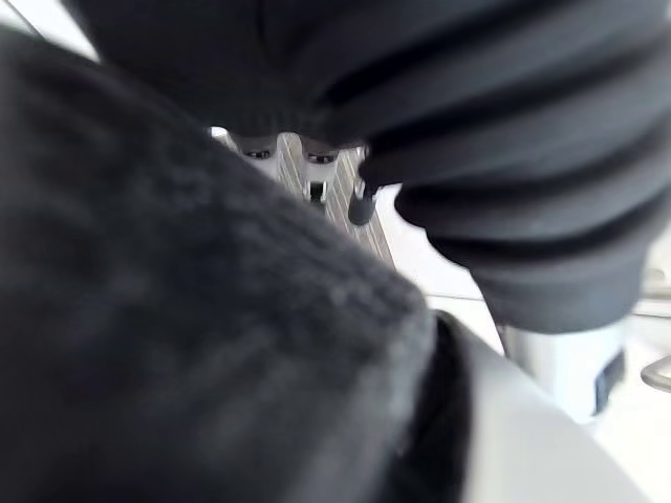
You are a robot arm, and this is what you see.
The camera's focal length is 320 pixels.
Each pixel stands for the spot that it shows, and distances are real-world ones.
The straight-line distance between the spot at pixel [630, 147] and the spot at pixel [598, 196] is 0.7 cm.
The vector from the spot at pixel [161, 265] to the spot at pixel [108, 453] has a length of 2.7 cm.
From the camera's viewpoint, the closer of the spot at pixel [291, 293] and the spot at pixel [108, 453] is the spot at pixel [108, 453].
